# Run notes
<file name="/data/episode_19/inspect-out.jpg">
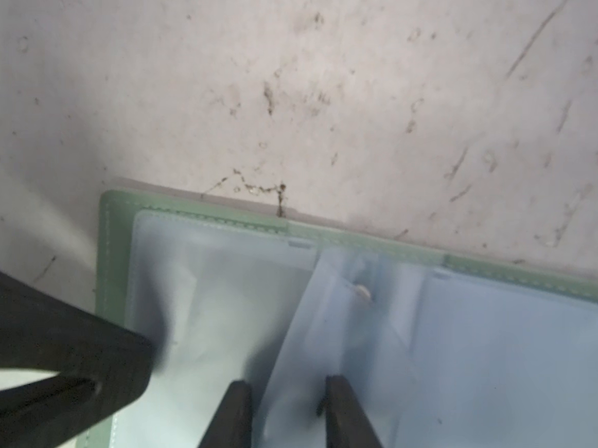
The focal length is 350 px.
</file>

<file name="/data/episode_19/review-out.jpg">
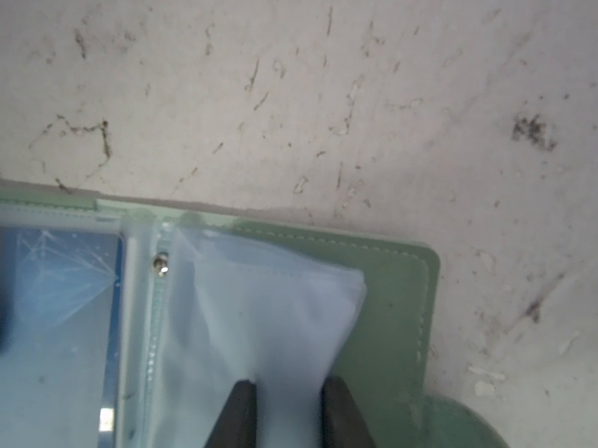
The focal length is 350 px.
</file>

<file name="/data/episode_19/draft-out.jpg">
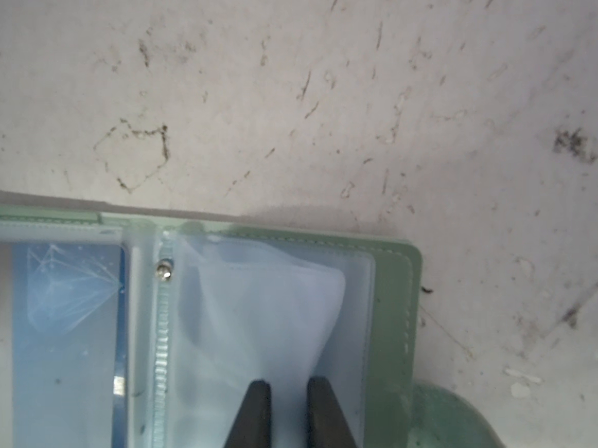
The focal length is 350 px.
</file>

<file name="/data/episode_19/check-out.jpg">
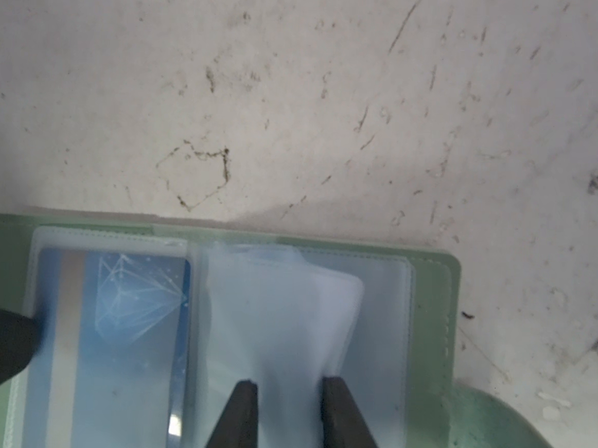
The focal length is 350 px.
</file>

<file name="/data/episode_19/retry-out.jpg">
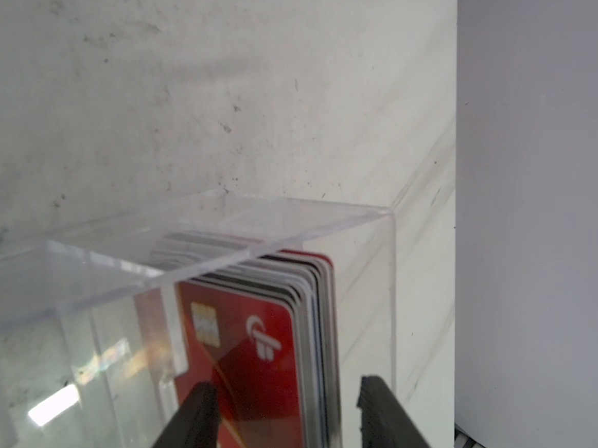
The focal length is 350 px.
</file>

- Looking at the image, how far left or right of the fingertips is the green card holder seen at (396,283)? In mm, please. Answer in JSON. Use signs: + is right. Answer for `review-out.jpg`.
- {"right_mm": 32}
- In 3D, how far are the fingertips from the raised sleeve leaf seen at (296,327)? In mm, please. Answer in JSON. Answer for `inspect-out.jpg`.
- {"value_mm": 18}
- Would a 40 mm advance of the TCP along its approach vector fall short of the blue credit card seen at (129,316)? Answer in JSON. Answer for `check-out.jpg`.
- {"value": false}
